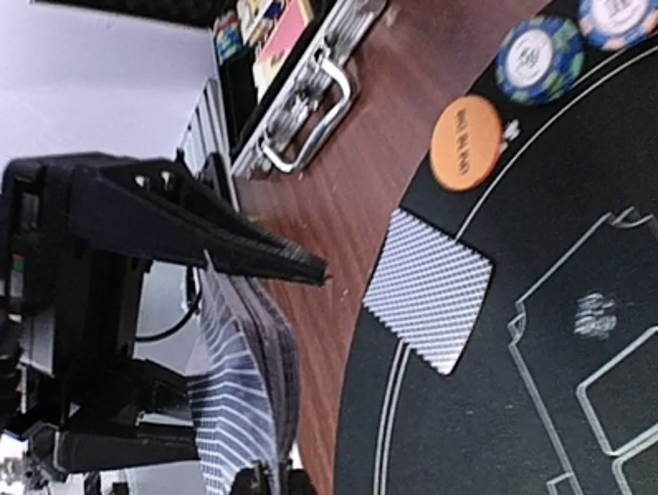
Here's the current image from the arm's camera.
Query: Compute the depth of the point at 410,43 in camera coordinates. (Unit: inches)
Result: 13.2in
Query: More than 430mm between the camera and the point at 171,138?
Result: yep
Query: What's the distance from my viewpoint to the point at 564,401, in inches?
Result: 8.6in
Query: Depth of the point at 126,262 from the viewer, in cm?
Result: 20.2cm
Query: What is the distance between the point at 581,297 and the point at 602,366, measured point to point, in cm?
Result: 3.1cm
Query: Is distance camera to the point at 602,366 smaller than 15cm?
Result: nope
